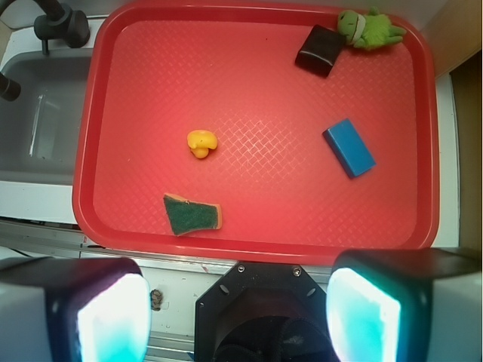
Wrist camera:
The red plastic tray @ (256, 91) to the grey curved faucet @ (56, 23), how far in cm? Reply in plain English.
Answer:
A string stretched from the red plastic tray to the grey curved faucet would measure 24.4 centimetres.
Roughly how far is the grey sink basin @ (38, 127) from the tiny bright-yellow rubber duck toy @ (201, 142) in the actual scene in cm? Reply in plain English.
Answer:
The grey sink basin and the tiny bright-yellow rubber duck toy sit about 21.2 centimetres from each other.
The tiny bright-yellow rubber duck toy: how wide in cm? Reply in plain English.
Answer:
The physical width of the tiny bright-yellow rubber duck toy comes out to 3.0 centimetres.
